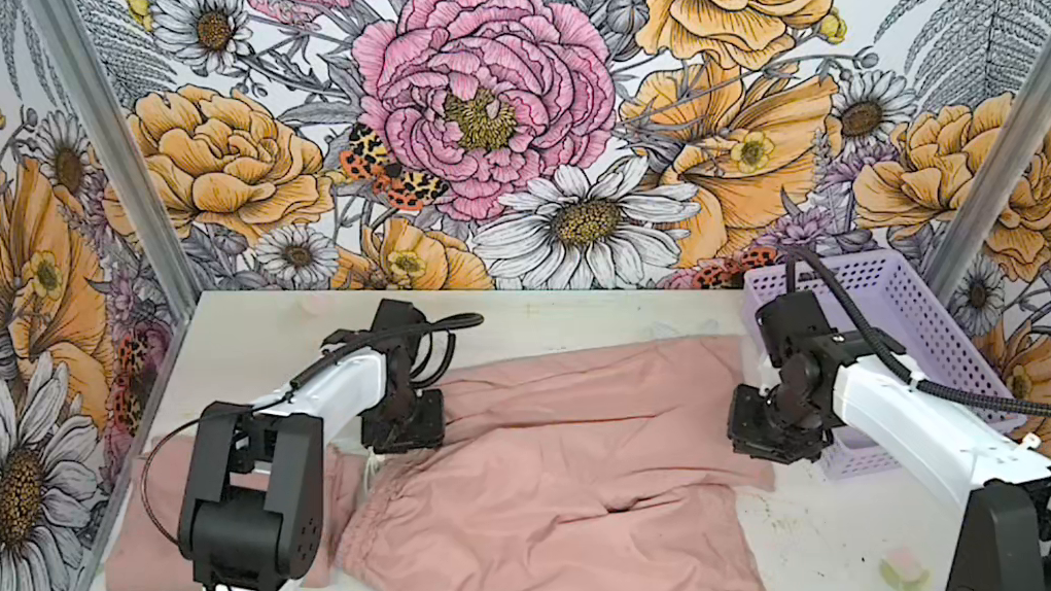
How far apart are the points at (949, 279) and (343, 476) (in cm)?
96.2
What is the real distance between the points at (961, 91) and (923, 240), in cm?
25.6
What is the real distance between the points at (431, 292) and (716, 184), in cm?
47.0
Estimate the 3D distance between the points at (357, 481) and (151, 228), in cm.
49.6
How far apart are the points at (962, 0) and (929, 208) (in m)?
0.317
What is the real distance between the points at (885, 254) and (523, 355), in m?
0.576
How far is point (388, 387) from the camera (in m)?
0.794
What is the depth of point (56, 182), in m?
0.935
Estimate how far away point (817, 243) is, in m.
1.205
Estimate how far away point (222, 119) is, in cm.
103.9
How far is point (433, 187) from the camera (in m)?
1.121
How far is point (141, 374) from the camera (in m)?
1.139
